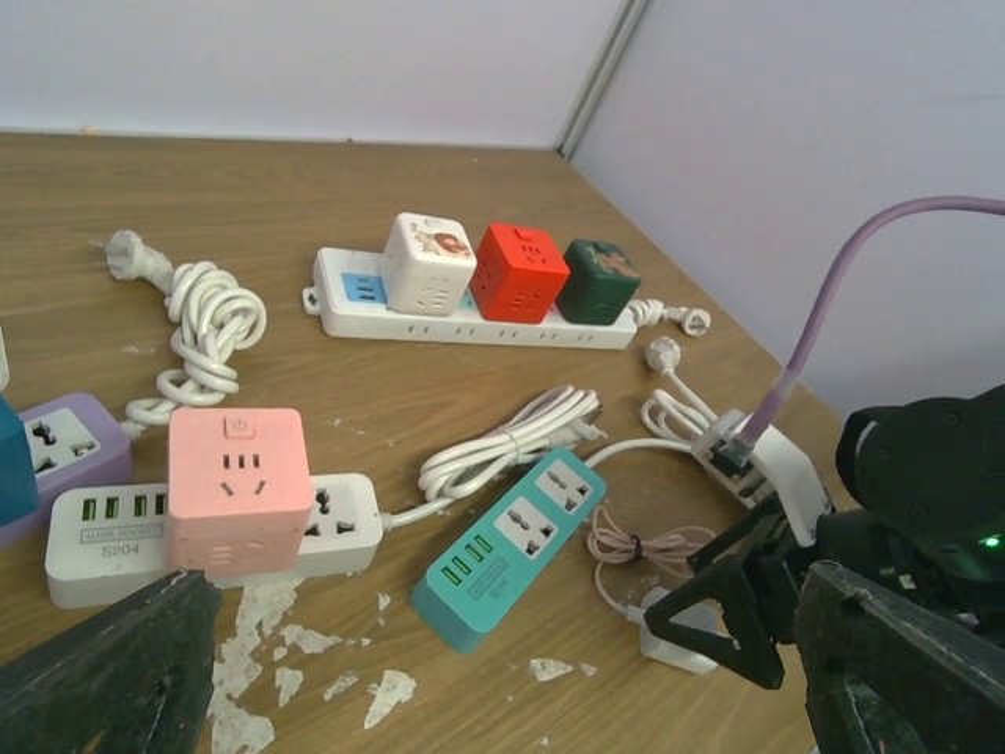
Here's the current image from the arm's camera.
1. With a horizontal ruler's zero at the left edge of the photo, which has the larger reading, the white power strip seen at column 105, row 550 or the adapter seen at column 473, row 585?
the adapter
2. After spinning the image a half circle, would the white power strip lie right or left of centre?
right
